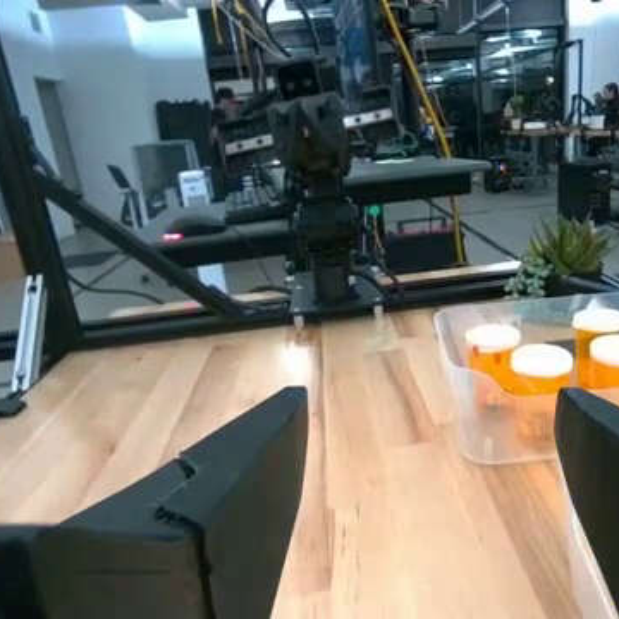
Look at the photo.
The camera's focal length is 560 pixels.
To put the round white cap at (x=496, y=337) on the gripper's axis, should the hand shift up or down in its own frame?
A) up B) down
B) down
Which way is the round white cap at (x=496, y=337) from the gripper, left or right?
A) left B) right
B) right
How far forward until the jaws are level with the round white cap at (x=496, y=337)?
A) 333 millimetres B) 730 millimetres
A) 333 millimetres
